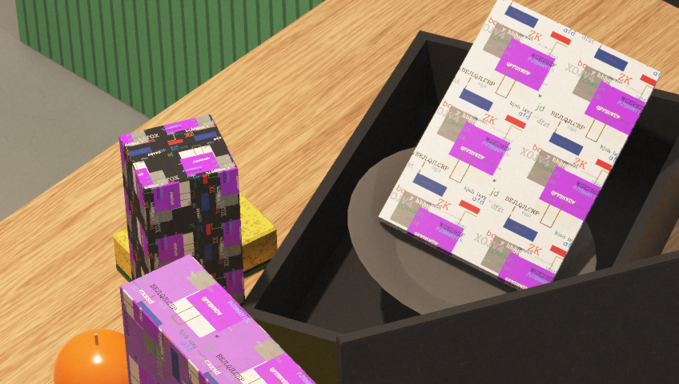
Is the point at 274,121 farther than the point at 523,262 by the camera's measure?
Yes

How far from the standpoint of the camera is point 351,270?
86.20 inches

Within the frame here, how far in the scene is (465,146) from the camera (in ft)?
6.972

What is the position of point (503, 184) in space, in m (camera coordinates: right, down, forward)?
(0.130, -0.006, 2.115)

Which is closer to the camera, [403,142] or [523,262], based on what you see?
[523,262]

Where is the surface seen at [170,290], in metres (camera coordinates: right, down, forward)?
(-0.112, 0.065, 1.770)

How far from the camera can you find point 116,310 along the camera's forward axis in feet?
7.096

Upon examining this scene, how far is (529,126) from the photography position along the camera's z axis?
2.129 meters

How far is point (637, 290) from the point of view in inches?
60.86

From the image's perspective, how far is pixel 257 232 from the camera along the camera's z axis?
2173mm

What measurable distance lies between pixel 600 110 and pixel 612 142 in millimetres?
28

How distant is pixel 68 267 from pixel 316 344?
0.887ft

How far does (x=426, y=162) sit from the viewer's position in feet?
6.962

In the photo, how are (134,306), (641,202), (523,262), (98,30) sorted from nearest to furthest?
(134,306) → (523,262) → (641,202) → (98,30)

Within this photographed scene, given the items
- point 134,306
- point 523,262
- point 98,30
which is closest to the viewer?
point 134,306

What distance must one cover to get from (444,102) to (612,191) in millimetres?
202

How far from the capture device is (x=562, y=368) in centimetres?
156.7

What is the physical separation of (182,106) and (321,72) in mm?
131

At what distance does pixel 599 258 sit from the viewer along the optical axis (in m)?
2.196

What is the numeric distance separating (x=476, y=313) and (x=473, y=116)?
63.4 cm

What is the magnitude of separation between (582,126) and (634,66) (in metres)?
0.067

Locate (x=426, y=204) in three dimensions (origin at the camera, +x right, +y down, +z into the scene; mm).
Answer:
(69, 10, 2112)

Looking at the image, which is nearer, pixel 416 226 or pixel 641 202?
pixel 416 226
